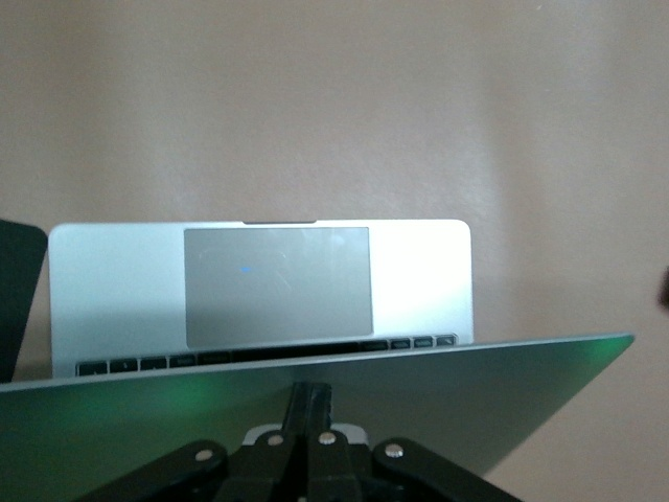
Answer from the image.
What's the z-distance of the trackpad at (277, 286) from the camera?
29.8 cm.
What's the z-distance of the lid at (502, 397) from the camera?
19.7 cm.
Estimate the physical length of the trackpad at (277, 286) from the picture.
13.5 cm.
